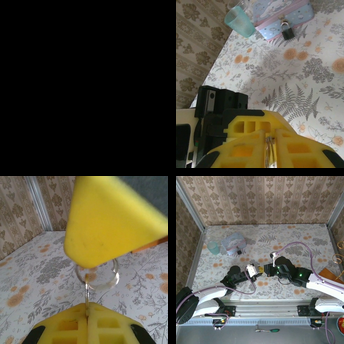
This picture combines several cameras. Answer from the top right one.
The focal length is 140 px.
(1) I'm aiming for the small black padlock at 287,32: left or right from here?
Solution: right
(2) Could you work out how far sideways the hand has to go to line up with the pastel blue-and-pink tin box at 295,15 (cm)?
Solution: right: 8.0
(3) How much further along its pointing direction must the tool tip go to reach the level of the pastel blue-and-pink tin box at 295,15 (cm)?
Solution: 37.0
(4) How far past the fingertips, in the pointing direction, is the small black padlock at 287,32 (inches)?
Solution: 14.5
